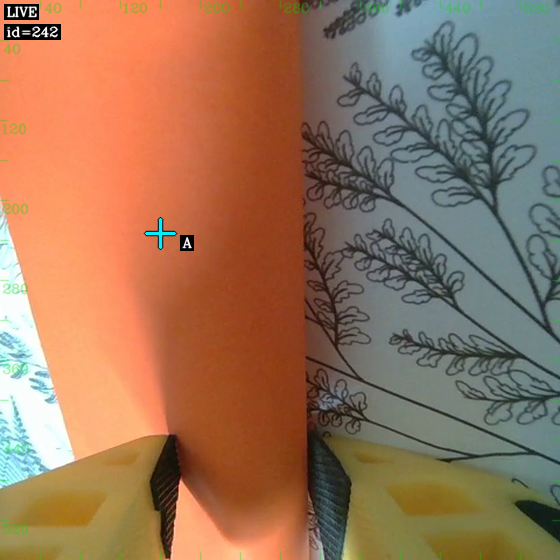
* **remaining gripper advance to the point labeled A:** 1 cm.
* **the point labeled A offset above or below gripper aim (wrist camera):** Up 4 cm.
